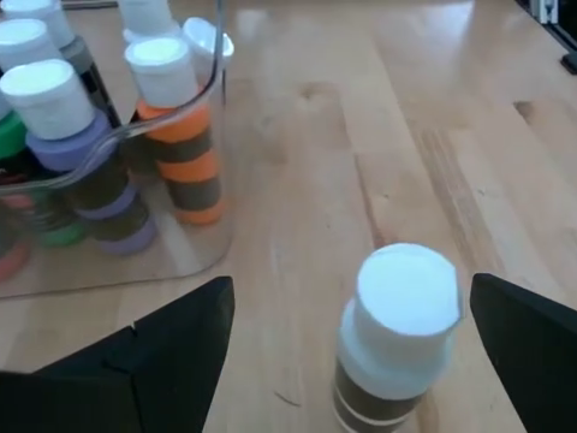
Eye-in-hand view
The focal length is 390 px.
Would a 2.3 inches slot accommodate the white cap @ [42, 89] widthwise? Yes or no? yes
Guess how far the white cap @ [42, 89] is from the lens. Looks like 5.9 inches.
